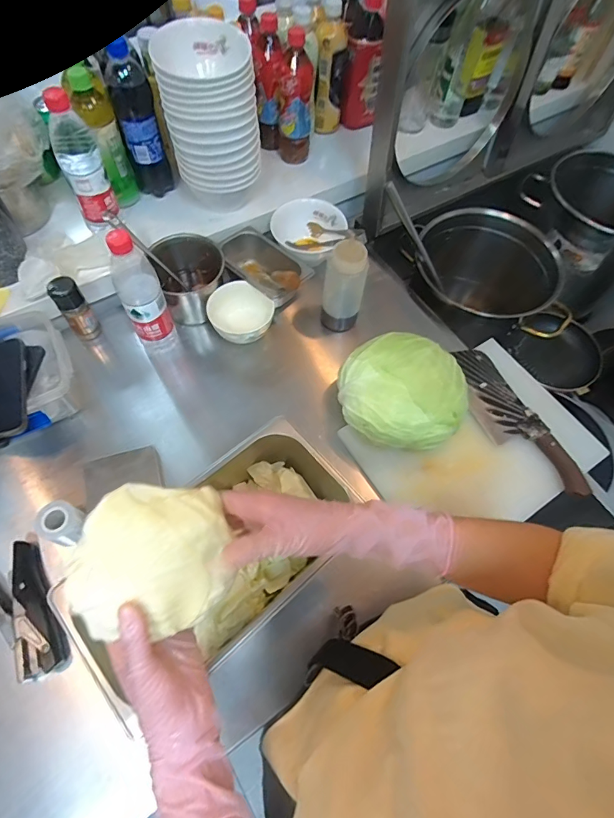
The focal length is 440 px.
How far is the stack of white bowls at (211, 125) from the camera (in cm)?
75.7
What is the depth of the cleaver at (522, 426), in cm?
69.5
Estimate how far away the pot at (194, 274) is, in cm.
78.9
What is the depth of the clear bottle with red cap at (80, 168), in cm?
69.8
